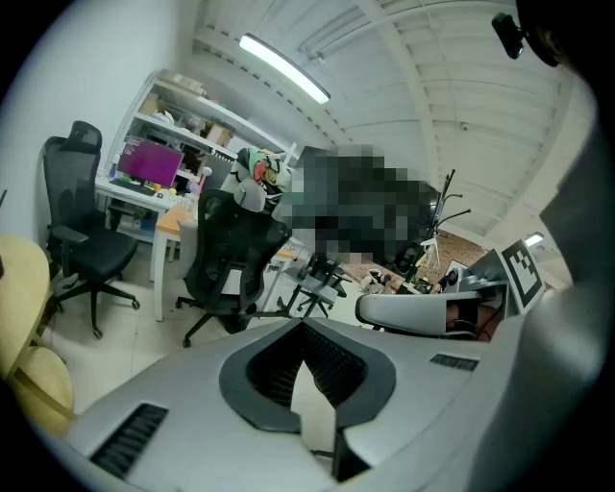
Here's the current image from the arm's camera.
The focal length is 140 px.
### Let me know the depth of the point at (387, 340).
0.06 m.

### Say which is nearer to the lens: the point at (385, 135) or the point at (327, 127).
The point at (385, 135).

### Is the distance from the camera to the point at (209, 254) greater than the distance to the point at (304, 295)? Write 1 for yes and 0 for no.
0

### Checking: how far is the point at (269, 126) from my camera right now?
2.25 m.

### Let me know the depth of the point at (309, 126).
2.48 m.

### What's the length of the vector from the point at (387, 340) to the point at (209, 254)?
0.81 m.

